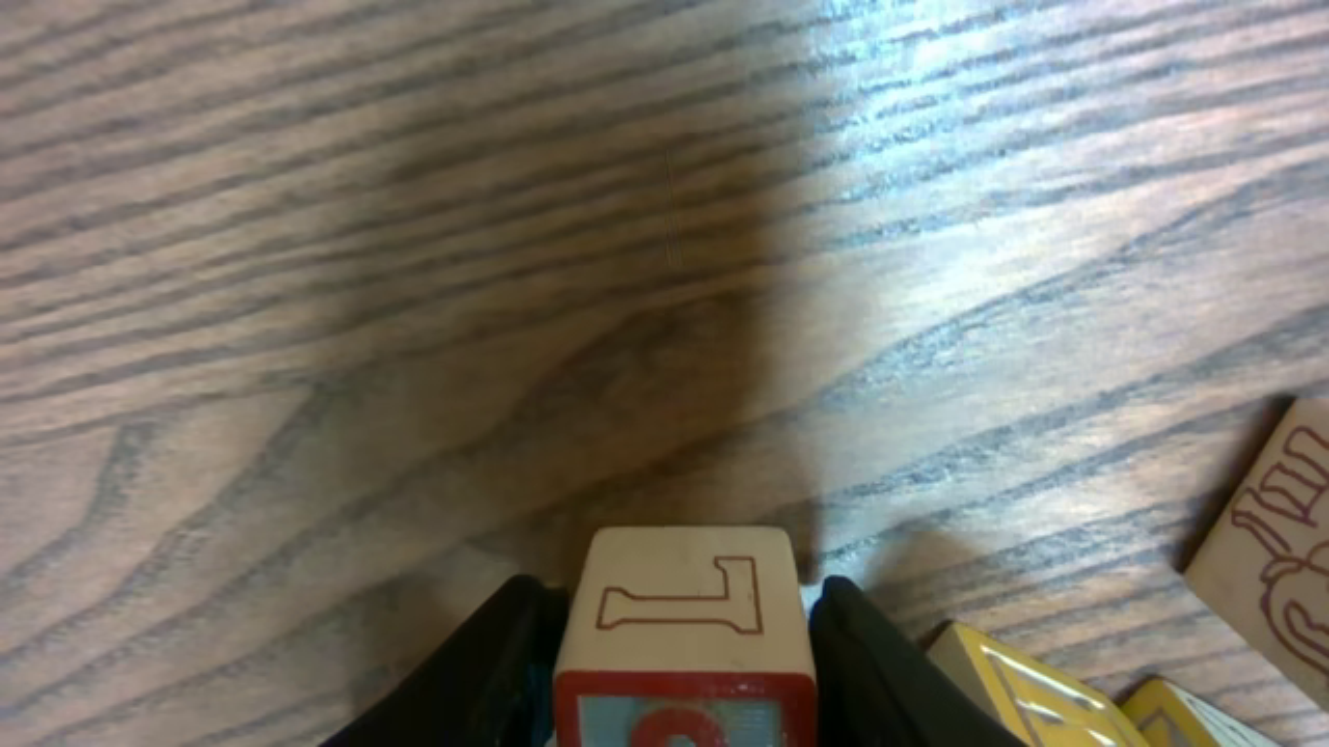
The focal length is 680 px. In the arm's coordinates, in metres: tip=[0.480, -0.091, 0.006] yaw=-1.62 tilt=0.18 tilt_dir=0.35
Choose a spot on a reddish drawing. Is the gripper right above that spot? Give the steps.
Reddish drawing: at (731, 609)
Spot straight below the gripper: (659, 613)
Offset right in the picture ≈ 0.010 m
Offset up in the picture ≈ 0.009 m
Picture right, in the arm's axes = (cos(yaw), sin(yaw)) = (cos(-1.62), sin(-1.62)) = (-0.049, -0.999)
Picture up, in the arm's axes = (-sin(yaw), cos(yaw)) = (0.999, -0.049)
Move = offset right × picture right + offset up × picture up = 0.010 × (-0.049, -0.999) + 0.009 × (0.999, -0.049) = (0.009, -0.010) m
New position = tip + move = (0.480, -0.091) + (0.009, -0.010) = (0.489, -0.101) m
Length of the move = √(0.009² + (-0.010)²) = 0.013 m
Lined up (within 0.02 m)? 0.013 < 0.02, so yes
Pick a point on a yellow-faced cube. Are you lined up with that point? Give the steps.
Yellow-faced cube: at (1053, 712)
Spot straight below the gripper: (659, 613)
Offset right in the picture ≈ 0.057 m
Offset up in the picture ≈ -0.014 m
Picture right, in the arm's axes = (cos(yaw), sin(yaw)) = (cos(-1.62), sin(-1.62)) = (-0.049, -0.999)
Picture up, in the arm's axes = (-sin(yaw), cos(yaw)) = (0.999, -0.049)
Move = offset right × picture right + offset up × picture up = 0.057 × (-0.049, -0.999) + (-0.014) × (0.999, -0.049) = (-0.017, -0.056) m
New position = tip + move = (0.480, -0.091) + (-0.017, -0.056) = (0.463, -0.147) m
Length of the move = √((-0.017)² + (-0.056)²) = 0.059 m
Lined up (within 0.02 m)? 0.059 ≥ 0.02, so no
